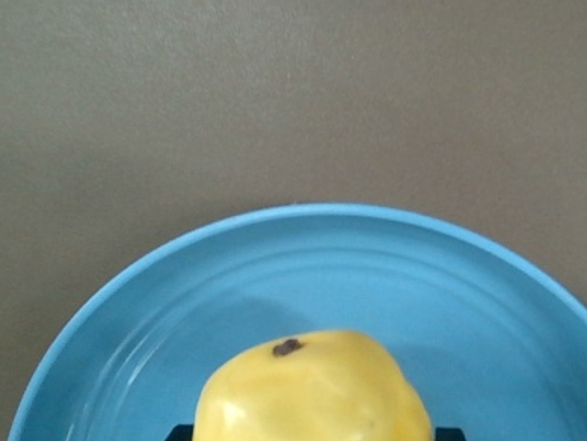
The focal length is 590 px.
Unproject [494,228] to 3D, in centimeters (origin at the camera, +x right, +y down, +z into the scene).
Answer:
(6.4, 0.3, 17.9)

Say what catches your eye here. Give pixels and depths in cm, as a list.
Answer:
- blue plate (371, 271): 17.5 cm

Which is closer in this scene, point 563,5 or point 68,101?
point 563,5

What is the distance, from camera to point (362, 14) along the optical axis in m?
0.183

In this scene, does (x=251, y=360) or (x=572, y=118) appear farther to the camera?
(x=572, y=118)

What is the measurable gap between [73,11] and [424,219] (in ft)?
0.427

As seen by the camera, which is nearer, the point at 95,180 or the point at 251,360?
the point at 251,360

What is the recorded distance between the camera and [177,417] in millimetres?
188

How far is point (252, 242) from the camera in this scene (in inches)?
6.78

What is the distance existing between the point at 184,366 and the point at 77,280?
1.85 inches

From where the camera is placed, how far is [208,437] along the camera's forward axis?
12.7 cm

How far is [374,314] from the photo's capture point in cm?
17.8

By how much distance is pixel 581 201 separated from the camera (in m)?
0.175

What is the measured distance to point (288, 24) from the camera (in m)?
0.186

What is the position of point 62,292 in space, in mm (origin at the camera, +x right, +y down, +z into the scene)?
(-75, 24, 201)

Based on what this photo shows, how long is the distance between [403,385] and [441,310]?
4.7 cm

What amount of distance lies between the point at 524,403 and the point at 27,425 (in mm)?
148

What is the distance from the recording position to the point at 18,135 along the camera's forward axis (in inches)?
7.89
